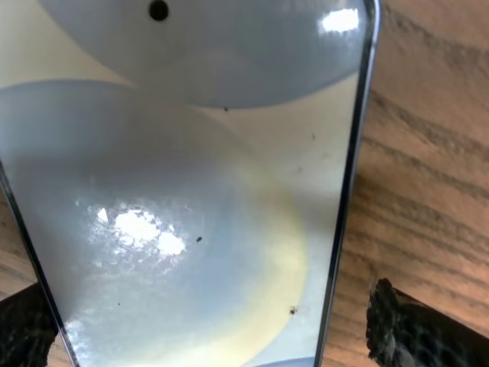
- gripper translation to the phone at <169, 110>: left by 9 millimetres, then up by 56 millimetres, then back by 4 millimetres
